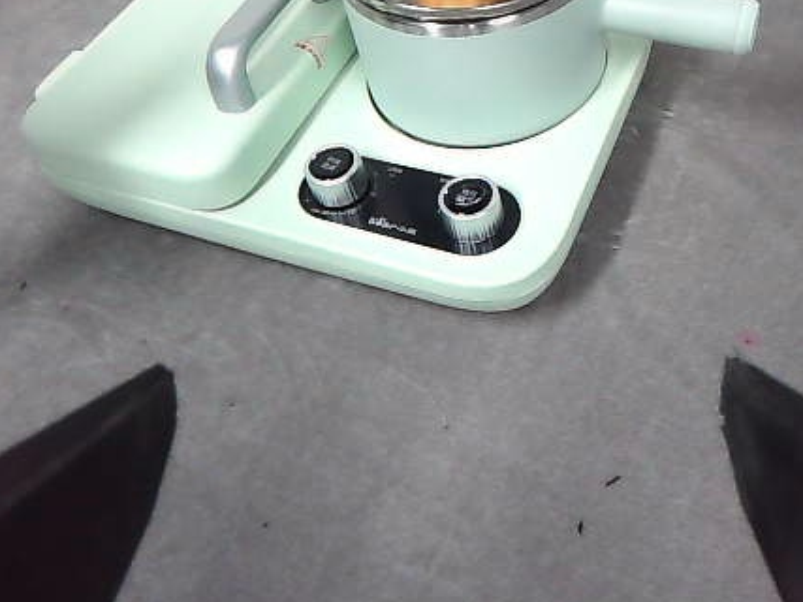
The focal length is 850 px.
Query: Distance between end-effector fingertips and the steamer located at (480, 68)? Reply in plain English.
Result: Roughly 33.7cm.
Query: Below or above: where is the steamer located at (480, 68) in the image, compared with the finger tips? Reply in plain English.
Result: In the image, the steamer located at (480, 68) is above the finger tips.
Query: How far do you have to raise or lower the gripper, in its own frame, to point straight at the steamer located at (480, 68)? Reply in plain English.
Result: It's 3.1cm down in the gripper's frame.
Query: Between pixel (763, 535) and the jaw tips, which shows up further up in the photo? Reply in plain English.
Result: The jaw tips are further up in the photo.
